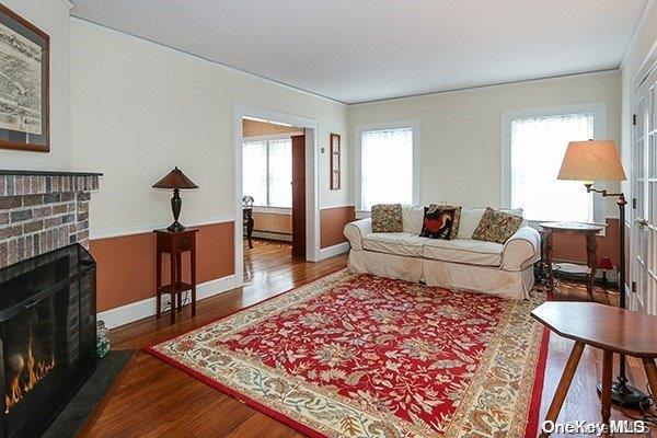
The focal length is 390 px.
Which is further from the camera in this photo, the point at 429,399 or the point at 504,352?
the point at 504,352

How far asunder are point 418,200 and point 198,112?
137 inches

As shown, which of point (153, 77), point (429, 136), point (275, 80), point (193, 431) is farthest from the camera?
point (429, 136)

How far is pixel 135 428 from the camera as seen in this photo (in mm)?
1967

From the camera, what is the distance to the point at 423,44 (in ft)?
12.1

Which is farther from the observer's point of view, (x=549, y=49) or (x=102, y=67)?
(x=549, y=49)

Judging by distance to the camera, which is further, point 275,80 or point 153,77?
point 275,80

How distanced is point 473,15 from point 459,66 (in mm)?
1395

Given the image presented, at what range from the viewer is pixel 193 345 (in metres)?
2.91

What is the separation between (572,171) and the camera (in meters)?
2.32

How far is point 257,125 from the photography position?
8078 millimetres

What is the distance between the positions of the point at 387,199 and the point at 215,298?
3.33 meters

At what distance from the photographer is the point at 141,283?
11.7 feet

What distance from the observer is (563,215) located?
16.0 ft

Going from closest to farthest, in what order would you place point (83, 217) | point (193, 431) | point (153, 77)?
point (193, 431), point (83, 217), point (153, 77)

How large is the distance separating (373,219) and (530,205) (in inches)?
81.5

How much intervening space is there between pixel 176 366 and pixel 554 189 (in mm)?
4750

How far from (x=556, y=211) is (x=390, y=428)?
413cm

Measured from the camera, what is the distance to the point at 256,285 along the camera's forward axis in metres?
4.64

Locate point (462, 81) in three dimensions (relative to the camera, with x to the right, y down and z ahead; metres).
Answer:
(1.77, -1.81, 5.08)

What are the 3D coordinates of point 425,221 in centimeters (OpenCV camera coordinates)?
(125, 4, 499)

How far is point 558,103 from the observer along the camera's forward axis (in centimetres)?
486

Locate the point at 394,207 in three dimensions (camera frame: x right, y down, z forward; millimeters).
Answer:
(933, -162, 5430)
